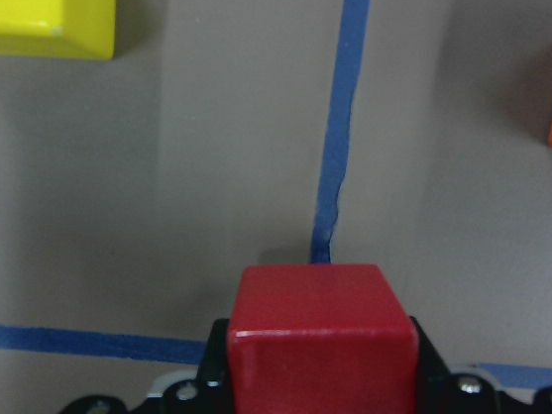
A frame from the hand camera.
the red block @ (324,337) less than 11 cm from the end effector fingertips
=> Yep.
